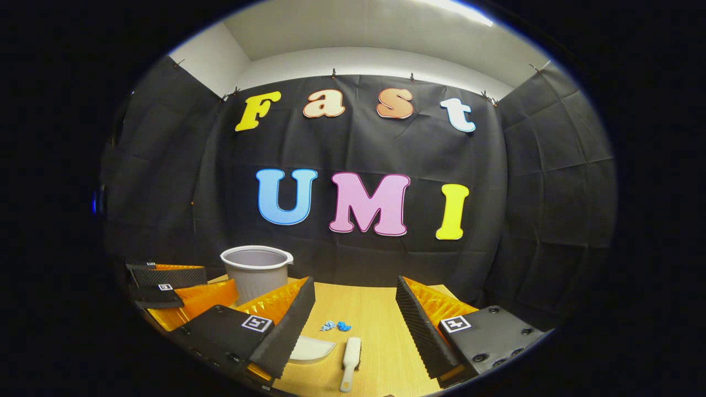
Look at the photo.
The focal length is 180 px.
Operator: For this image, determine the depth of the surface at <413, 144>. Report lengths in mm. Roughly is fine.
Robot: 843 mm
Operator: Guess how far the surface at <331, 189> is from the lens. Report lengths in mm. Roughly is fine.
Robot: 839 mm
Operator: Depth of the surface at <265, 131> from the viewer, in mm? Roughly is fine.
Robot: 864 mm
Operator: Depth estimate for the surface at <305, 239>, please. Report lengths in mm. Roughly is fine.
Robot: 830 mm
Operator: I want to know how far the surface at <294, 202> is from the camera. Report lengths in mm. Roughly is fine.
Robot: 840 mm
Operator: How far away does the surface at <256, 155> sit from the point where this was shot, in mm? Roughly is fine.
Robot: 854 mm
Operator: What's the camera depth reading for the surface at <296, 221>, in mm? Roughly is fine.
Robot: 835 mm
